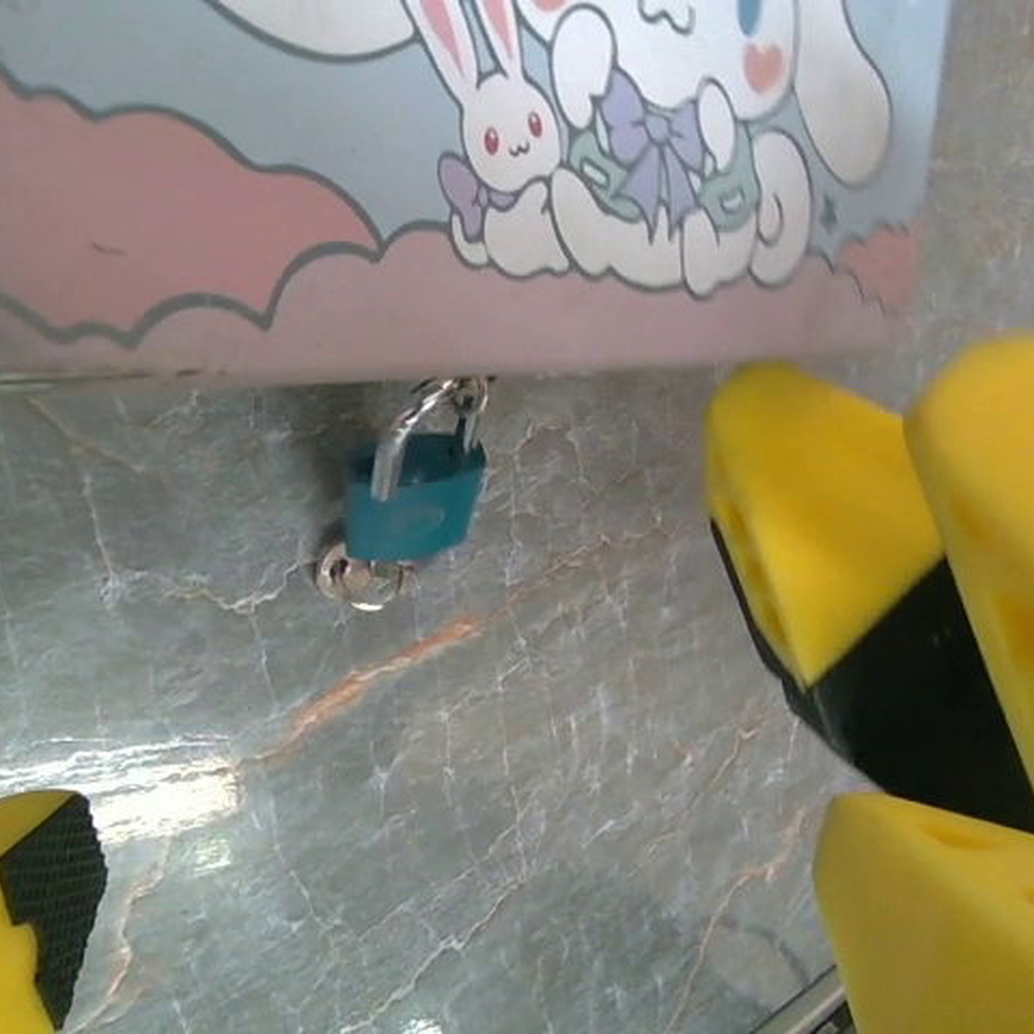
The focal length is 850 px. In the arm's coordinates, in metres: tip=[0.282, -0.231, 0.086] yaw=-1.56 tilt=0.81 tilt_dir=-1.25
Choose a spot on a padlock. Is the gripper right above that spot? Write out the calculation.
Padlock: pixel (414, 502)
Where the gripper would land: (150, 653)
Offset right in the image ≈ 0.040 m
Offset up in the image ≈ 0.024 m
Image right, in the arm's axes = (cos(yaw), sin(yaw)) = (cos(-1.56), sin(-1.56)) = (0.011, -1.000)
Image up, in the arm's axes = (-sin(yaw), cos(yaw)) = (1.000, 0.011)
Move = offset right · image right + offset up · image up = 0.040 · (0.011, -1.000) + 0.024 · (1.000, 0.011) = (0.024, -0.040) m
Goal = tip + move = (0.282, -0.231) + (0.024, -0.040) = (0.306, -0.271) m
Length of the move = √(0.024² + (-0.040)²) = 0.047 m
Lined up (within 0.02 m)? 0.047 ≥ 0.02, so no
